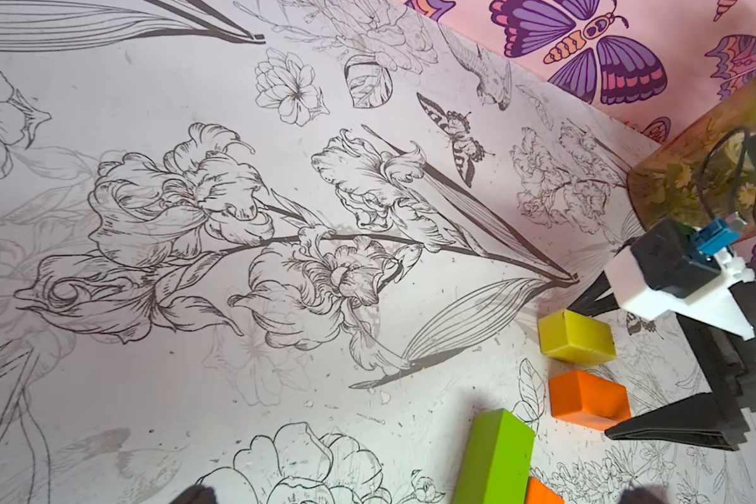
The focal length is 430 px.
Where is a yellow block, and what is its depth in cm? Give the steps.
Position in the image: (577, 339)
Edges: (539, 328), (615, 348)
Apparent size = sqrt((615 - 539)^2 + (348 - 328)^2) = 79 px
True size ≈ 6.8 cm
Depth = focal length * true size / apparent size = 430 * 6.8 / 79 = 37.0 cm
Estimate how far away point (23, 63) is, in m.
0.222
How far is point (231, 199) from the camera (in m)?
0.256
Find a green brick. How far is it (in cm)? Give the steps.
Position in the image: (493, 482)
Edges: (461, 467), (528, 478)
Apparent size = sqrt((528 - 461)^2 + (478 - 467)^2) = 68 px
True size ≈ 4.0 cm
Depth = focal length * true size / apparent size = 430 * 4.0 / 68 = 25.3 cm
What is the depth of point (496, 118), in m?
0.466
